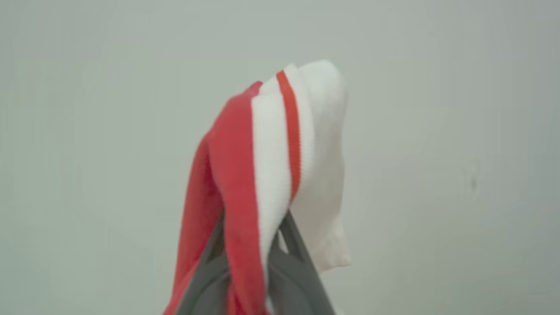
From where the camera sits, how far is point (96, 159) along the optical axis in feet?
1.373

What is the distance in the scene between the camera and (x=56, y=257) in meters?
0.435

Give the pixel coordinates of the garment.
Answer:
[261, 140]

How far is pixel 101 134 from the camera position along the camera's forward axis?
41.4cm

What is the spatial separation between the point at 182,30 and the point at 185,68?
0.040m

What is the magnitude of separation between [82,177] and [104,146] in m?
0.052

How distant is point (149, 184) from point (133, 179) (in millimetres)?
21

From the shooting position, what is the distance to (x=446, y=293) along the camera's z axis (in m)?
0.430

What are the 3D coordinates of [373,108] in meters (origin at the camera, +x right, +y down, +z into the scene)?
(0.102, -0.052, 0.405)

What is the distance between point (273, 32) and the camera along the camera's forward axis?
15.57 inches

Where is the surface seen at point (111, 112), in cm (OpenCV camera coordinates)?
(-20.0, -5.4, 41.1)

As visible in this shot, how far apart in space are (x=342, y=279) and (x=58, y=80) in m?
0.421

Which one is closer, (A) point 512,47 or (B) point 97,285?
(A) point 512,47

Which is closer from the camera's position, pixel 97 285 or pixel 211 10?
pixel 211 10

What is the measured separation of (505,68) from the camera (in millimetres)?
398

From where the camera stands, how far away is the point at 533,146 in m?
0.406

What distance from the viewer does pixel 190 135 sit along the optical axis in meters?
0.412
